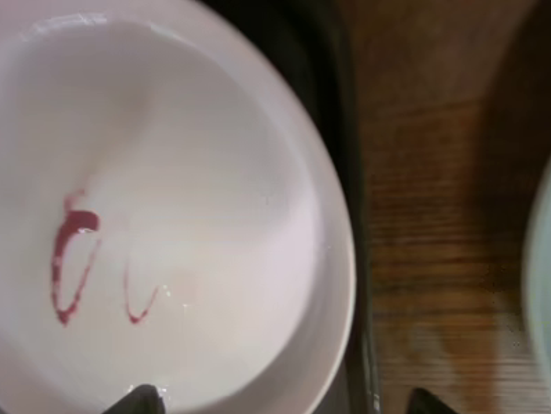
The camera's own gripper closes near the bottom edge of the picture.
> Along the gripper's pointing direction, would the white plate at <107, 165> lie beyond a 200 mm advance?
no
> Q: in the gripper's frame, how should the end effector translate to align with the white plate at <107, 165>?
69 mm to the left and 26 mm up
